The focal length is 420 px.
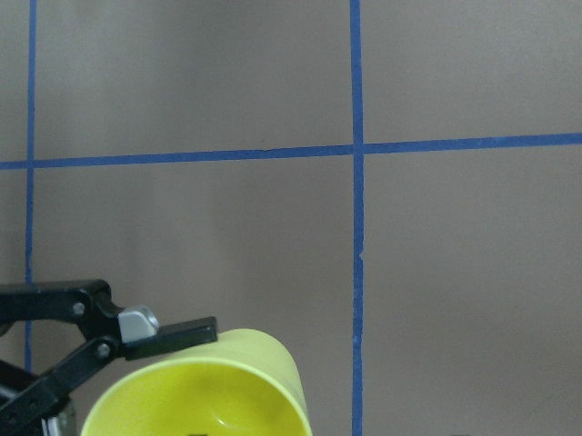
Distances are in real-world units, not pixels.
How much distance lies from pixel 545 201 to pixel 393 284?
0.151 m

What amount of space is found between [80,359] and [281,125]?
0.318 metres

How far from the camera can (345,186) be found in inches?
16.17

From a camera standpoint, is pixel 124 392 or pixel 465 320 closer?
pixel 124 392

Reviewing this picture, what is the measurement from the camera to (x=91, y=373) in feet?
0.510

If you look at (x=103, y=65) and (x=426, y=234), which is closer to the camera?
(x=426, y=234)

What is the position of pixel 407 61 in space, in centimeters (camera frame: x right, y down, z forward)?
(11.1, -14.7, 39.8)

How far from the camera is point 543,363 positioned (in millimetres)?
363

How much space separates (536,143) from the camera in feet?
1.205

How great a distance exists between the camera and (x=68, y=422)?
0.160m

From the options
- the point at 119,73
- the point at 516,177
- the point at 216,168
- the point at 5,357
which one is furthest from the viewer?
the point at 5,357

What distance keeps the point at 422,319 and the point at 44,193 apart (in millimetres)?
452

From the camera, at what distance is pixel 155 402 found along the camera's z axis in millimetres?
179

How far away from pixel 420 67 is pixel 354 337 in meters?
0.265

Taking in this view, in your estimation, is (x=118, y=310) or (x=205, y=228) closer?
(x=118, y=310)

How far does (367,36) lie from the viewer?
408 millimetres

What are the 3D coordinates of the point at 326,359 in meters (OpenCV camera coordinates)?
(0.034, 0.141, 0.412)

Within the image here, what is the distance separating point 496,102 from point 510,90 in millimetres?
15

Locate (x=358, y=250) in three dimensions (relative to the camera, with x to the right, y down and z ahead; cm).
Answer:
(6.5, 3.3, 40.6)

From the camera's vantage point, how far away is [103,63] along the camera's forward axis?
1.596 feet

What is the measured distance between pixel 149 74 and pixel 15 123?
195 mm

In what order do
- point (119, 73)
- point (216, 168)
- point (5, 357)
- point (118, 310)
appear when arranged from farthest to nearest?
point (5, 357), point (119, 73), point (216, 168), point (118, 310)

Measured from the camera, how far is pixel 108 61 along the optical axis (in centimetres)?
48.4
